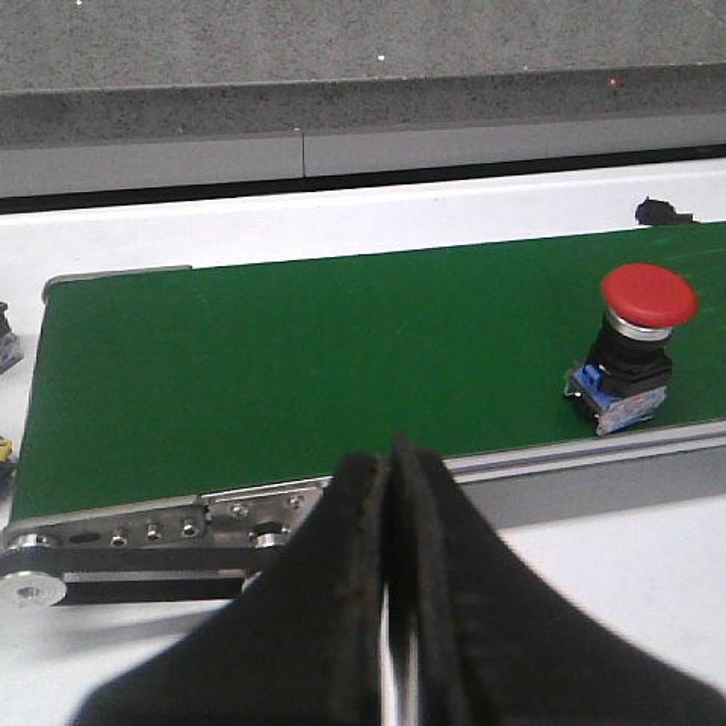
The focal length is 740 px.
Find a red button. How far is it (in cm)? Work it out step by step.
Location: (649, 295)
Opposite edges: (604, 295), (694, 295)
Size in pixels = 694 - 604 = 90 px
Real size ≈ 3.7 cm
Depth = focal length × real size / size in pixels = 740 × 3.7 / 90 = 30.4 cm
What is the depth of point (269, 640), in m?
0.066
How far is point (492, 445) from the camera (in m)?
0.344
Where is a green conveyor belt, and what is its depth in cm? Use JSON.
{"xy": [185, 381], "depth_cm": 36.2}
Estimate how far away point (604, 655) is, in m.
0.065
